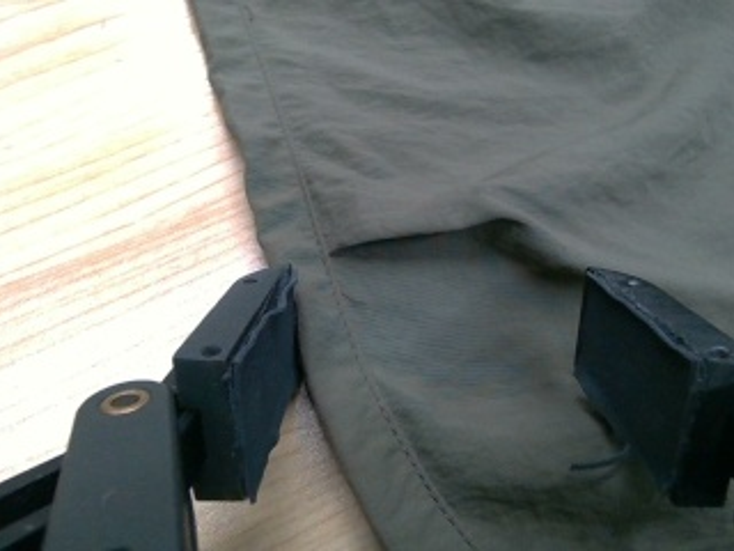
### Is the point at (336, 267) more distant from the camera than 8 cm? Yes or no?
Yes

### Is the point at (519, 171) more remote from the camera than the point at (716, 297)? Yes or no?
Yes

### How far away does the point at (184, 214) sit from the point where this was shot?
Roughly 12.6 cm

### Need to know if the point at (333, 30) is further from the camera than the point at (196, 182). Yes or no?
Yes

### How far is the point at (549, 278) from where the picture was taken?
Roughly 10.3 cm

